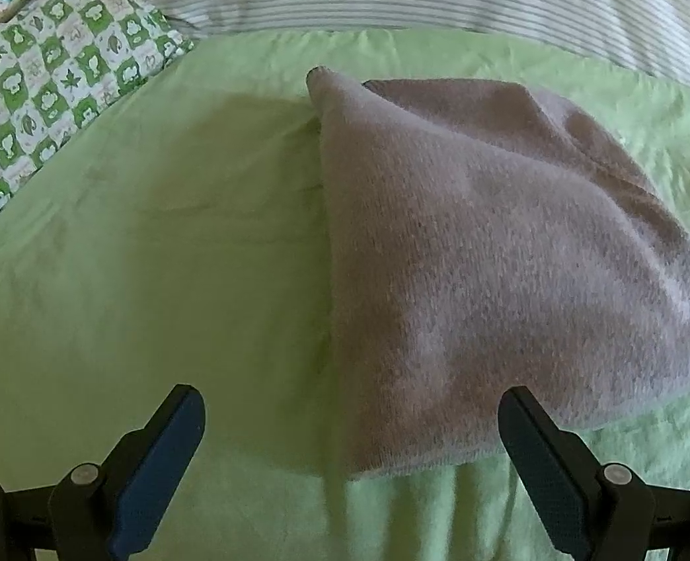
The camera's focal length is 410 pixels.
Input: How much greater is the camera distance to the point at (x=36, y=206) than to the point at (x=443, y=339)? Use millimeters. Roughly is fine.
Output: 136
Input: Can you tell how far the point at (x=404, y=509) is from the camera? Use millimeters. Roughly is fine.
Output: 160
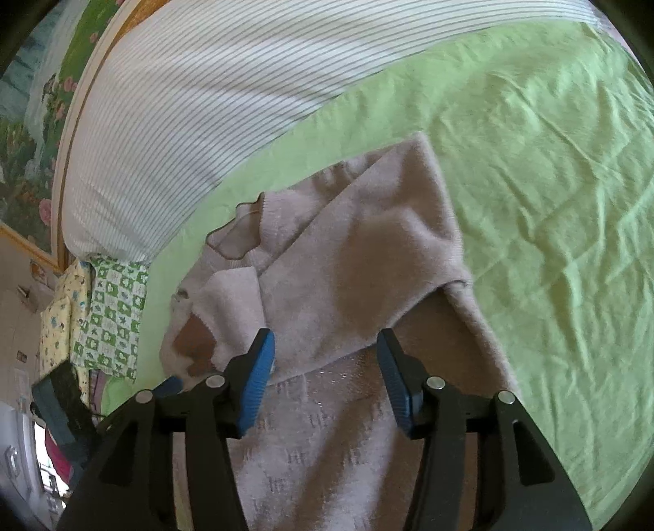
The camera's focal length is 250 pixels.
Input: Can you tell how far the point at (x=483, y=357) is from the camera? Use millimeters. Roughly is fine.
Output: 125
